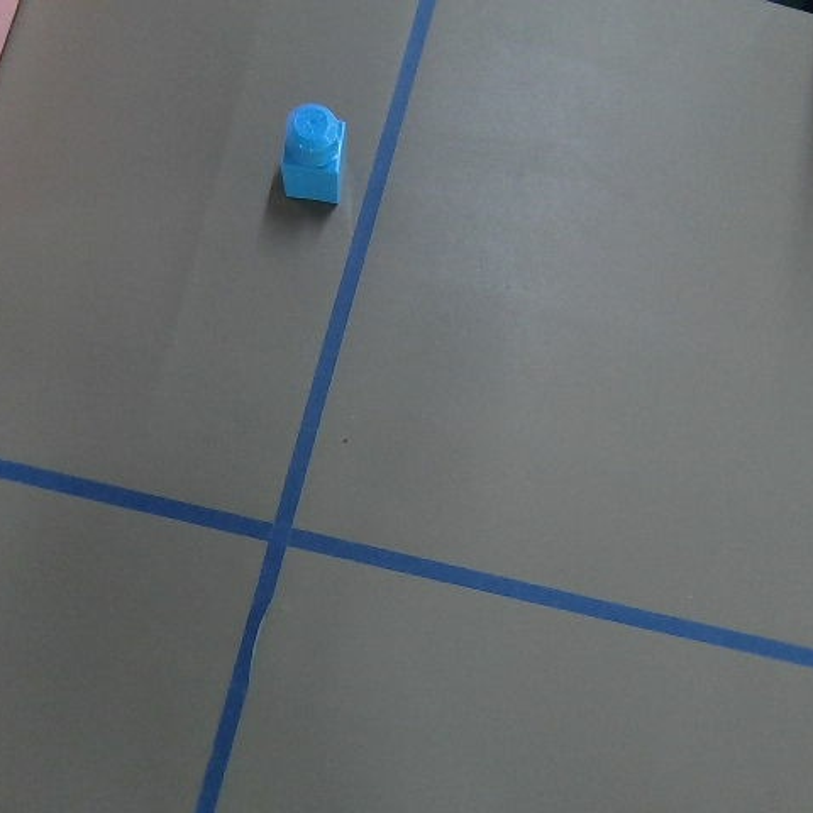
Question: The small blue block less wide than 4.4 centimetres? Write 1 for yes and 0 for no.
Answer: 1

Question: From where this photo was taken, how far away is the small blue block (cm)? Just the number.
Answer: 40.9

